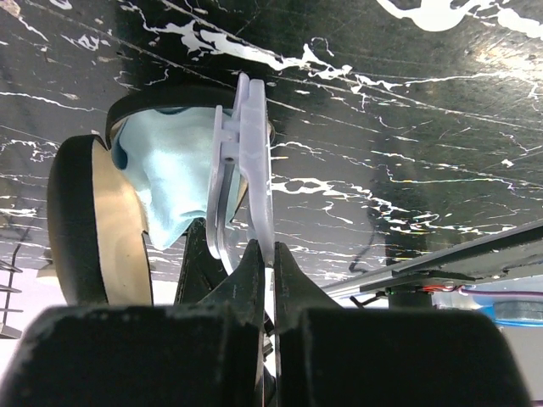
In this picture, how far from the camera is the spot at (387, 147)?
[1] 31.9 cm
[2] 15.8 cm
=> 2
From this vantage point, how far off is the spot at (134, 326)?
[1] 3.2 cm
[2] 4.9 cm
=> 1
How much farther from the camera is the spot at (377, 111) than the spot at (191, 41)?
[1] 2.8 cm
[2] 7.3 cm
[3] 11.7 cm
[4] 4.5 cm
=> 1
quick q: the spot at (373, 129) under 7 cm from the cam?
[1] No
[2] Yes
=> 1
What is the direct line distance between the spot at (377, 111) and the spot at (134, 326)?
[1] 25.8 cm
[2] 12.5 cm
[3] 110.9 cm
[4] 53.5 cm
=> 2
When you look at this photo, can you tell me which of the two, the spot at (138, 14) or the spot at (159, 104), is positioned farther away from the camera that took it?
[1] the spot at (138, 14)
[2] the spot at (159, 104)
=> 2
The spot at (159, 104) from the spot at (138, 14), distance?
[1] 30.0 cm
[2] 6.7 cm
[3] 14.1 cm
[4] 3.2 cm
=> 4
Quick check: how far is the spot at (387, 147) from the spot at (191, 41)?
[1] 5.9 cm
[2] 9.9 cm
[3] 2.1 cm
[4] 3.5 cm
=> 2
